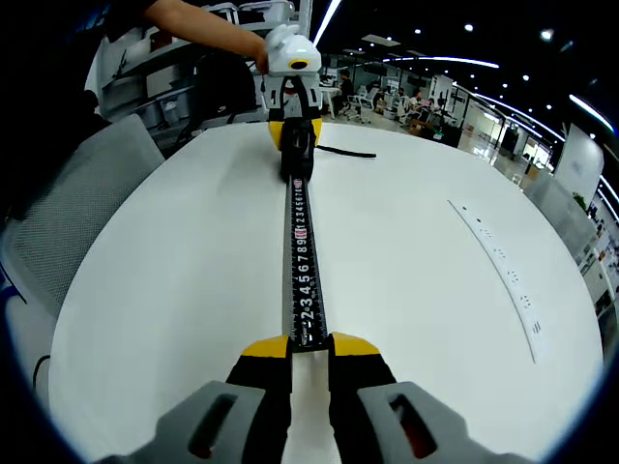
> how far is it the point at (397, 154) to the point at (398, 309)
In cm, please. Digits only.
39.9
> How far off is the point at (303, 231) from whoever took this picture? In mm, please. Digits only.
200
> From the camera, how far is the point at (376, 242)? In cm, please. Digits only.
21.2
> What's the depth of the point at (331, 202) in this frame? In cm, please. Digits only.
25.9
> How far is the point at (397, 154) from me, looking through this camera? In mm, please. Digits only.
429
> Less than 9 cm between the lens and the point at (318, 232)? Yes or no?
No
